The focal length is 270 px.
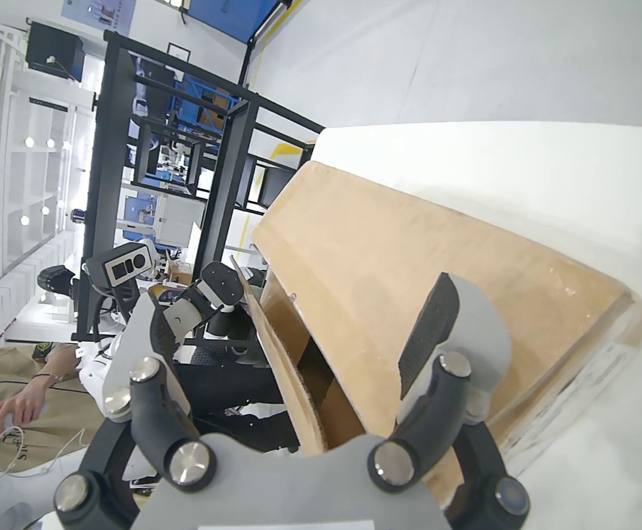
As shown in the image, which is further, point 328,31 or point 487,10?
point 328,31

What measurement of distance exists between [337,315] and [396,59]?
1.646 meters

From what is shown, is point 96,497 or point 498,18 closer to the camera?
point 96,497

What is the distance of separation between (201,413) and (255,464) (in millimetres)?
972

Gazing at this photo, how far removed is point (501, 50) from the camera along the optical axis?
937 millimetres

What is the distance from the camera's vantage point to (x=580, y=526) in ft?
0.664

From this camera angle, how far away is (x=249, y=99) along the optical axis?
725 mm

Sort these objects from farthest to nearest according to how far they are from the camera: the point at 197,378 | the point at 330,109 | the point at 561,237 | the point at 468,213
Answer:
the point at 330,109 > the point at 197,378 > the point at 468,213 > the point at 561,237

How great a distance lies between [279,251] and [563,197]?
0.269m

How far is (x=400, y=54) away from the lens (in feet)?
4.454

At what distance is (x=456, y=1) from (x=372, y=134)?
1.182 metres

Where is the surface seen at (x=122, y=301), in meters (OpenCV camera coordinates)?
(-0.244, 0.048, 0.318)

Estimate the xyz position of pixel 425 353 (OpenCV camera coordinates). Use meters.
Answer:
(0.029, 0.026, 0.081)

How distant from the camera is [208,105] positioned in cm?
99.7

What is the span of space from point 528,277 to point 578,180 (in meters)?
0.211

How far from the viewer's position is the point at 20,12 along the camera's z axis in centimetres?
238.8

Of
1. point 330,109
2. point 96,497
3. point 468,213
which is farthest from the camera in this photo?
point 330,109

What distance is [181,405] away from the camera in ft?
0.226

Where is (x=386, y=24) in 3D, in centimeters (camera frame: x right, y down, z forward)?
(36.2, -132.1, 148.2)

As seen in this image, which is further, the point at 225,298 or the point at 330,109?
the point at 330,109

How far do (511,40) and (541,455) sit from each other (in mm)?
1234

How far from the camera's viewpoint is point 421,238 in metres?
0.156

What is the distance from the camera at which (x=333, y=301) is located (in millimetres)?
185
